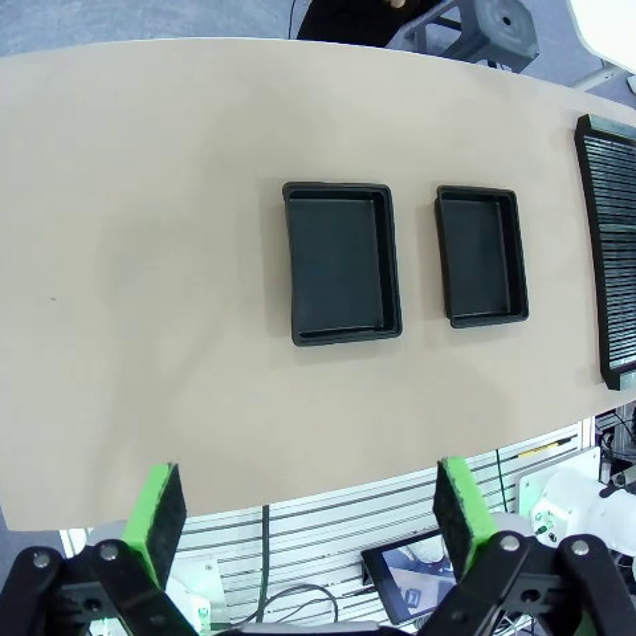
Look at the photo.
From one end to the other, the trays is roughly 0.191 metres.
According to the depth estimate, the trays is 0.588 metres from the camera.
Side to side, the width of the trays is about 0.132 metres.
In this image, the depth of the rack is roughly 0.724 metres.
